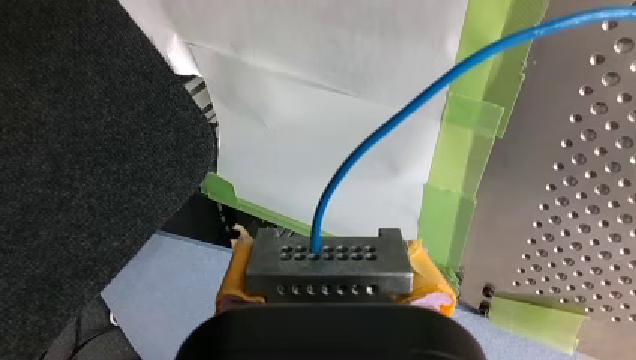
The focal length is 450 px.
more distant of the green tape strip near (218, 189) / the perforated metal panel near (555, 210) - the green tape strip
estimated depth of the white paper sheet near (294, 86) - 40.4 centimetres
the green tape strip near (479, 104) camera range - 31.0 centimetres
